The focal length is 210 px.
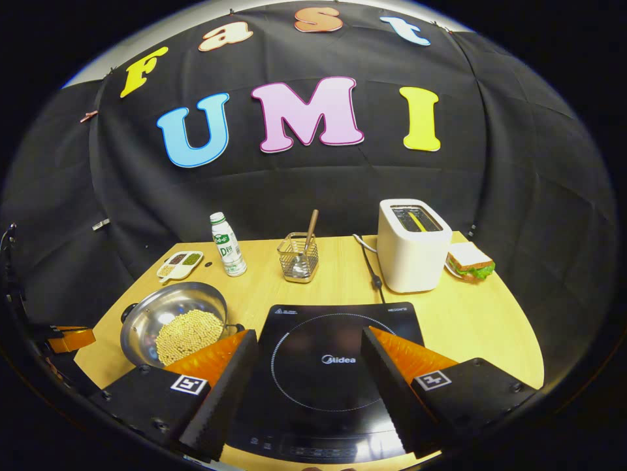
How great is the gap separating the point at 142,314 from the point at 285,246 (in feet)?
1.43

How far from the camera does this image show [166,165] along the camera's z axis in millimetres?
685

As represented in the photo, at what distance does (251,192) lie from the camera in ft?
2.55

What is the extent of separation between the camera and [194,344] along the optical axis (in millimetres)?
332

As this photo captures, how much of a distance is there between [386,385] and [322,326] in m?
0.27

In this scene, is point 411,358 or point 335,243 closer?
point 411,358

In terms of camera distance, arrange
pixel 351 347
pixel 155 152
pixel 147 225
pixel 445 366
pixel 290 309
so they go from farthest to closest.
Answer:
pixel 147 225 → pixel 155 152 → pixel 290 309 → pixel 351 347 → pixel 445 366

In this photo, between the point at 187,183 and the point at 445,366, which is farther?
the point at 187,183

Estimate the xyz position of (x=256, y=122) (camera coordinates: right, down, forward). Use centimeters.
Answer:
(-20.1, -46.0, 63.4)

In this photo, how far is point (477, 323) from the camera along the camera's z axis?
0.940 feet

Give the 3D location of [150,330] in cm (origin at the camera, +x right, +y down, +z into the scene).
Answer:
(-38.2, 24.8, 33.2)

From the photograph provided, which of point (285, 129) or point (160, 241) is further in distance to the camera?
point (160, 241)

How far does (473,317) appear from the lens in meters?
0.30

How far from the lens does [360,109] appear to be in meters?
0.61

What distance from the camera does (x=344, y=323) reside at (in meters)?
0.33

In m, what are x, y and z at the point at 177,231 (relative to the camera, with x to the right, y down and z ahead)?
(-0.622, -0.027, 0.824)

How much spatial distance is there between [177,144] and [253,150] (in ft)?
1.09

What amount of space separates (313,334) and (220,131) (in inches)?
30.98

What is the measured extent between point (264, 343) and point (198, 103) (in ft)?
2.97

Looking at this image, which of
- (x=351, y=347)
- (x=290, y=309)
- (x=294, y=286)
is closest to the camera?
(x=351, y=347)

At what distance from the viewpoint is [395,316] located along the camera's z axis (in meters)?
0.32

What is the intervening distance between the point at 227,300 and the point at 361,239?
0.46 meters

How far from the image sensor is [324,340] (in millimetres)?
301
